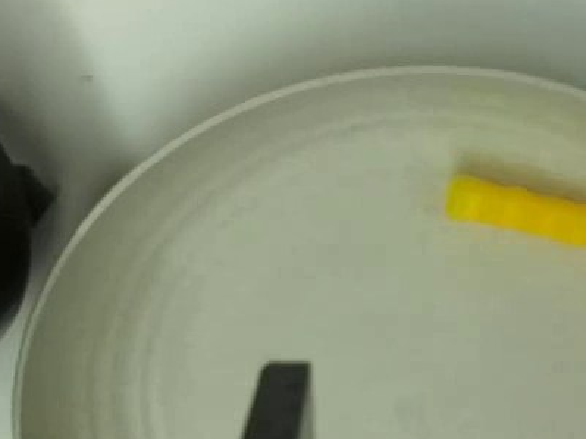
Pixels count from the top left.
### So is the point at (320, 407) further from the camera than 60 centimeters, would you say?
no

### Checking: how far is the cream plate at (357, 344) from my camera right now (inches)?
13.6 inches

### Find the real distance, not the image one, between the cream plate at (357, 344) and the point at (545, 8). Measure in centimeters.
12.0 centimeters

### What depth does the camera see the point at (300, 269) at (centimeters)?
33.8 centimeters

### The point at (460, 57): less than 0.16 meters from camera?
no

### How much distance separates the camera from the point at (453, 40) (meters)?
0.315 meters

